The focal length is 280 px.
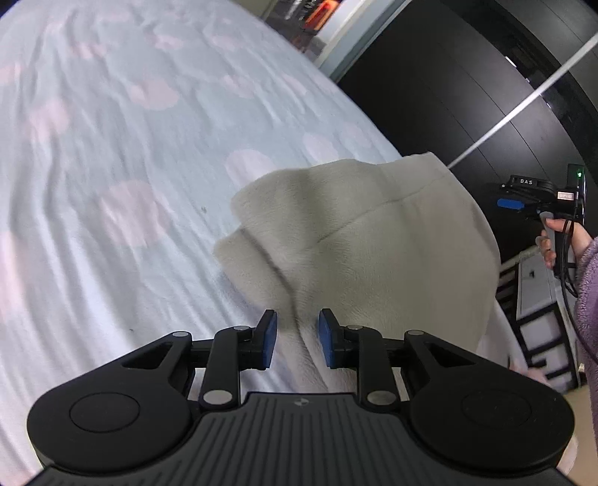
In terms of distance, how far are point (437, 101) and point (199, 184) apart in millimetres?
1424

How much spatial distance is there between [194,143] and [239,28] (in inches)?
20.30

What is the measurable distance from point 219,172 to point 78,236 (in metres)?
0.16

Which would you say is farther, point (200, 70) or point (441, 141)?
point (441, 141)

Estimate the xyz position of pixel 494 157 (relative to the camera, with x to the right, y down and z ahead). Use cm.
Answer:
(96.1, -46.2, 107.9)

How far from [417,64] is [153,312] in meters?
1.61

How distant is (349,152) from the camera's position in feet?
1.49

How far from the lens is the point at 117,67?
0.26 metres

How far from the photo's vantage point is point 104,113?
0.716ft

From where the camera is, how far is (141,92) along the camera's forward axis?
10.26 inches

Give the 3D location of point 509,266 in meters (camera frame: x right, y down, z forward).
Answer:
(0.994, 0.077, 1.049)

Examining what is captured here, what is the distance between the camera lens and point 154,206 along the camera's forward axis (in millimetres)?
212

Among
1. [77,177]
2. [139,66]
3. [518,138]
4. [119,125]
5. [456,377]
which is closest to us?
[456,377]

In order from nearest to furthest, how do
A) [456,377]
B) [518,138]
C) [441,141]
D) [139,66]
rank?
[456,377] < [139,66] < [518,138] < [441,141]

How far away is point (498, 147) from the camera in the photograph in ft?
3.43

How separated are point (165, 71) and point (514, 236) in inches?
61.59

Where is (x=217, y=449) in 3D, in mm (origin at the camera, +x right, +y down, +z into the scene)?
(-17, 40, 44)

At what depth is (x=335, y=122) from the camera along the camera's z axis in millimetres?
486

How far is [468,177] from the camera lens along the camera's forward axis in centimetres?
122.1

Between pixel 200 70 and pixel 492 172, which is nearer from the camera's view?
pixel 200 70

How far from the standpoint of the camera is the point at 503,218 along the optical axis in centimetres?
115.7

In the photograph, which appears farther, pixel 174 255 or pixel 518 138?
pixel 518 138

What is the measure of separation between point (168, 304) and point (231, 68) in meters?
0.41
